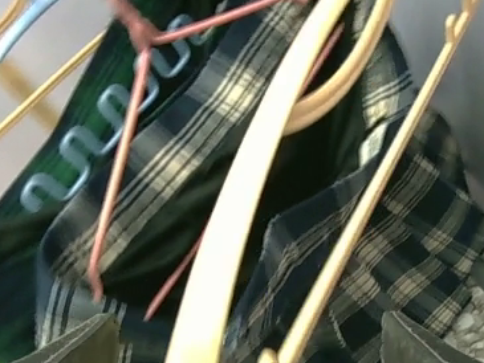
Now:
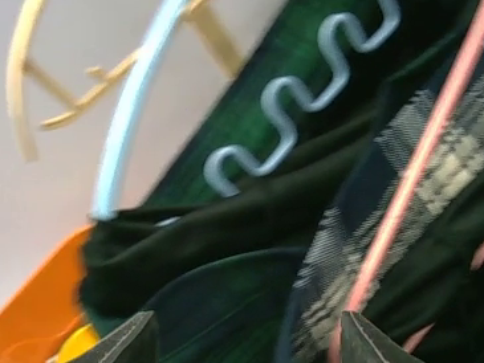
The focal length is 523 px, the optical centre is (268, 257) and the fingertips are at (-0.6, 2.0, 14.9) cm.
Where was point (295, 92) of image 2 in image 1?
[85, 140]
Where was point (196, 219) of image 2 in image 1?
[10, 222]
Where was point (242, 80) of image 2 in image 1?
[52, 139]
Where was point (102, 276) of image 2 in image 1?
out of view
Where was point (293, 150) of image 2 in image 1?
[87, 177]
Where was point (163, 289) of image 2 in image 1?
out of view
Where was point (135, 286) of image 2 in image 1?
out of view
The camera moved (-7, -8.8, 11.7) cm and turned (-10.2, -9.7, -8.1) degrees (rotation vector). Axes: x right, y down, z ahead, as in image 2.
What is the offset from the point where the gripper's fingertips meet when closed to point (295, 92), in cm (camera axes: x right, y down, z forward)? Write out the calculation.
In image 1: (85, 140)
Lens distortion: small
Without the rotation = (85, 140) rotated by (10.2, 9.7, 8.1) degrees = (197, 25)
Disparity in x = 197 - 295 = -98 px
Pixels from centre = 197 - 268 = -71 px
Depth = (focal length * move right - pixels from centre * move ahead) / disparity = (523 * (-7) - (-71) * 11.7) / (-98) = (-3661 - (-830.7)) / (-98) = -2830.3 / (-98) = 28.9 cm
Right of the camera = (x - centre x) * depth / focal length = (295 - 268) * 28.9 / 523 = 1.5 cm
Down from the camera = (y - centre y) * depth / focal length = (92 - 257) * 28.9 / 523 = -9.1 cm
From the fingertips = (right, down, depth) - fingertips = (1.5, -9.1, 28.9) - (-0.6, 2.0, 14.9) = (2.1, -11.1, 14.0) cm
Between the fingers? no
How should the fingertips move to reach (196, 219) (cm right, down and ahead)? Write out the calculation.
In image 1: (10, 222)
Lens distortion: small
Without the rotation = (10, 222) rotated by (10.2, 9.7, 8.1) degrees = (119, 103)
Disparity in y = 103 - 219 = -116 px
Pixels from centre = 103 - 257 = -154 px
Depth = (focal length * move down - pixels from centre * move ahead) / disparity = (523 * (-8.8) - (-154) * 11.7) / (-116) = (-4602.4 - (-1801.8)) / (-116) = -2800.6 / (-116) = 24.1 cm
Right of the camera = (x - centre x) * depth / focal length = (196 - 268) * 24.1 / 523 = -3.3 cm
Down from the camera = (y - centre y) * depth / focal length = (219 - 257) * 24.1 / 523 = -1.8 cm
From the fingertips = (right, down, depth) - fingertips = (-3.3, -1.8, 24.1) - (-0.6, 2.0, 14.9) = (-2.7, -3.8, 9.2) cm
Between the fingers? no
